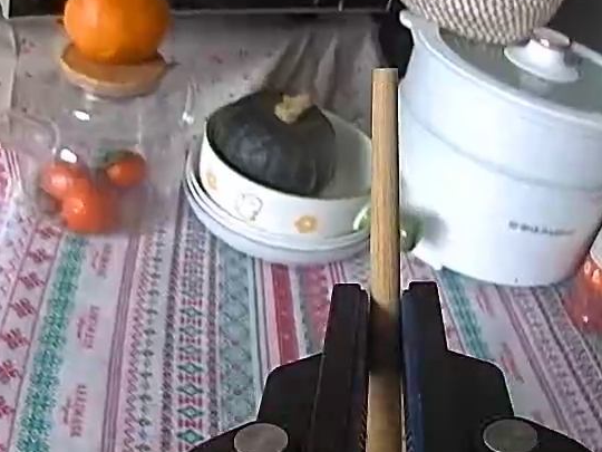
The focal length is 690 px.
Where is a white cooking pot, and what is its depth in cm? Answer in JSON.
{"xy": [521, 144], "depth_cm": 52.8}
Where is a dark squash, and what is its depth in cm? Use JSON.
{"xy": [273, 138], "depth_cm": 52.4}
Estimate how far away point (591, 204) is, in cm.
56.1
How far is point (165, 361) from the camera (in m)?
0.42
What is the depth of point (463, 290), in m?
0.59
